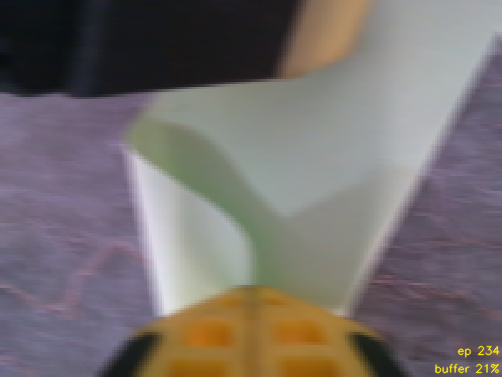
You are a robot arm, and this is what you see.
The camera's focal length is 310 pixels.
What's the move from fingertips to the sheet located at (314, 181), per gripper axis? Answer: right: 19 mm; up: 31 mm; forward: 20 mm
